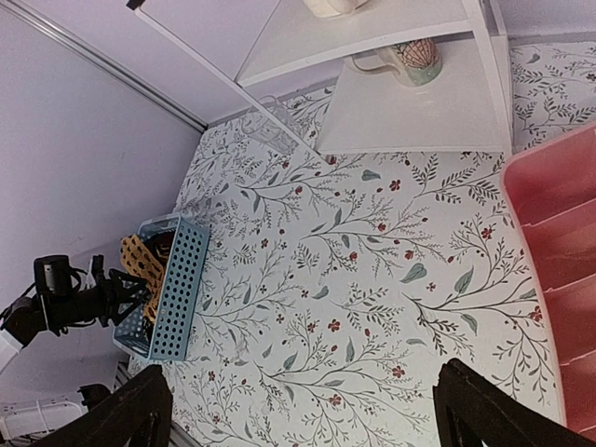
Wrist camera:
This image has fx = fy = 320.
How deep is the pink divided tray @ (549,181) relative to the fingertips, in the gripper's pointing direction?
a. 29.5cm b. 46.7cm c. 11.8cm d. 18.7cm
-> d
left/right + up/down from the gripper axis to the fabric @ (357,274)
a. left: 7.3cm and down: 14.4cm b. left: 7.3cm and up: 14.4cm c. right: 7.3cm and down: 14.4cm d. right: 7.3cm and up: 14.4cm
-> c
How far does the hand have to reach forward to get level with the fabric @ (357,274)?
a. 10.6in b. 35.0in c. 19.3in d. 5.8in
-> a
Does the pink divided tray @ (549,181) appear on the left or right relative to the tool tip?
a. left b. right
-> b
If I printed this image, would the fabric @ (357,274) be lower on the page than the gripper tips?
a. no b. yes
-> a
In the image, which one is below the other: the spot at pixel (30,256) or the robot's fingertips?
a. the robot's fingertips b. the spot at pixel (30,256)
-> a
